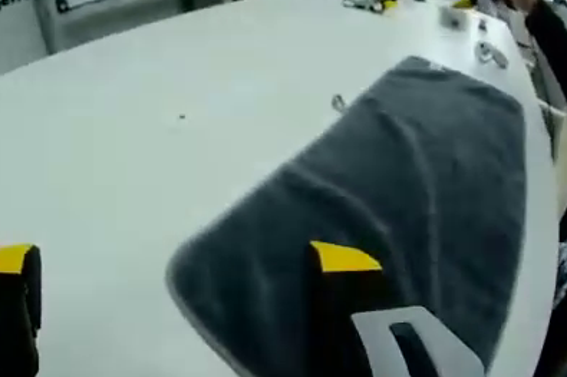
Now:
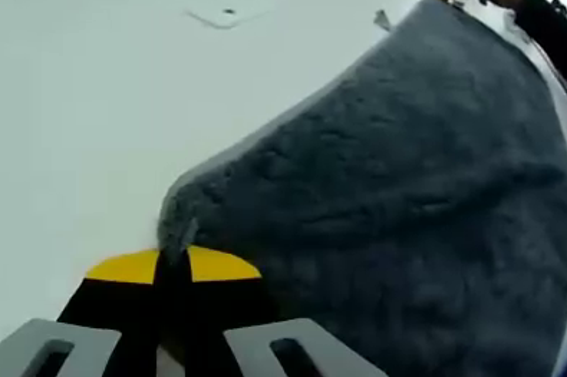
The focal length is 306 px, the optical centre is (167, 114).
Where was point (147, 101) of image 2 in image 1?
[131, 181]
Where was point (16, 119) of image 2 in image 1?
[57, 192]
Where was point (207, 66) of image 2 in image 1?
[169, 157]
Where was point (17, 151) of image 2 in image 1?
[59, 209]
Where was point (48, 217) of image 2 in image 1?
[75, 240]
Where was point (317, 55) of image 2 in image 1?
[248, 141]
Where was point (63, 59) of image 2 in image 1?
[84, 154]
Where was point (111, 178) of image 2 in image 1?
[108, 222]
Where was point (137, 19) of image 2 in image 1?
[131, 124]
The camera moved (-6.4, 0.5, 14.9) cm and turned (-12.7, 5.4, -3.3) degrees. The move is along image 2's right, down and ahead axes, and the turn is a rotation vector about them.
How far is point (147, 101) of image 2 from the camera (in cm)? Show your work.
In image 1: (131, 181)
Lens distortion: small
With the camera's turn undone = (131, 181) rotated by (12.7, -5.4, 3.3) degrees = (101, 110)
Disparity in x = 101 - 147 = -46 px
Pixels from centre = 101 - 167 = -66 px
Depth = (focal length × move right - pixels from centre × move ahead) / disparity = (306 × (-6.4) - (-66) × 14.9) / (-46) = (-1958.4 - (-983.4)) / (-46) = -975 / (-46) = 21.2 cm
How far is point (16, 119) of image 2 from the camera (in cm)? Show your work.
In image 1: (57, 192)
Lens distortion: too large to triangulate
Depth ≈ 19.6 cm
